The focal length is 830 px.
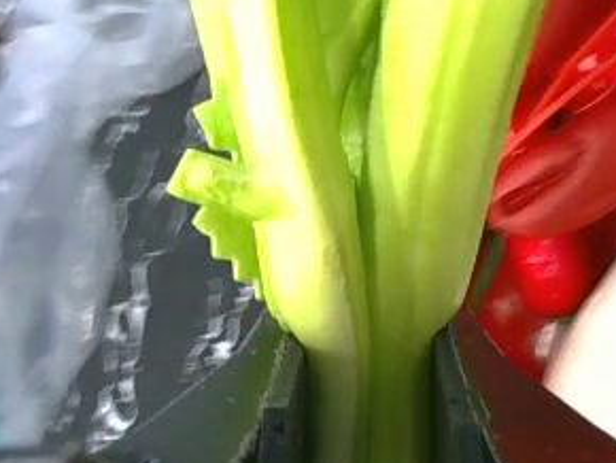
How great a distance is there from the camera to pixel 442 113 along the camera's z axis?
0.326 ft

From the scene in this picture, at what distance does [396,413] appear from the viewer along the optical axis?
11.4 cm

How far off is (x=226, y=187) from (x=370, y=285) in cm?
2.3

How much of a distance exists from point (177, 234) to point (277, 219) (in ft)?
1.254

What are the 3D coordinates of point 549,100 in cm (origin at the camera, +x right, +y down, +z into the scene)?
(8.0, -4.3, 26.8)

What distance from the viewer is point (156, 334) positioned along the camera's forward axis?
483 millimetres

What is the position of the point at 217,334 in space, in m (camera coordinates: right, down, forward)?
(-0.047, 0.055, 0.458)

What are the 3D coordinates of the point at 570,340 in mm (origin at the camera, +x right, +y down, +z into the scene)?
(99, 41, 307)

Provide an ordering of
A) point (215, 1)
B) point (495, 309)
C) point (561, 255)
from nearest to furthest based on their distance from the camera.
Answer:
point (215, 1), point (561, 255), point (495, 309)

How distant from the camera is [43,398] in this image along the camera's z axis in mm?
532

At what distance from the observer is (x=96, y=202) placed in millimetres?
519

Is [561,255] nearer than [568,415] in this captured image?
No

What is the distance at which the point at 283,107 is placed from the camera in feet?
0.319

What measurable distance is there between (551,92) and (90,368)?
34.4 centimetres

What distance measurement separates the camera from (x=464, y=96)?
0.099m

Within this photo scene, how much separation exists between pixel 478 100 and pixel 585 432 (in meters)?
0.041

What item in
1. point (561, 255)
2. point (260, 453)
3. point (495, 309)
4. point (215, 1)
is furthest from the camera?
point (495, 309)

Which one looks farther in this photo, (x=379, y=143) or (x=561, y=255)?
(x=561, y=255)

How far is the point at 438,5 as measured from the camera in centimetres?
9.5

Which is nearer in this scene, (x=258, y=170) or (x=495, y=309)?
(x=258, y=170)

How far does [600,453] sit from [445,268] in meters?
0.039

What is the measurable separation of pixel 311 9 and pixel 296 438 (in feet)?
0.161

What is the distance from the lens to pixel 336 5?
4.11 inches
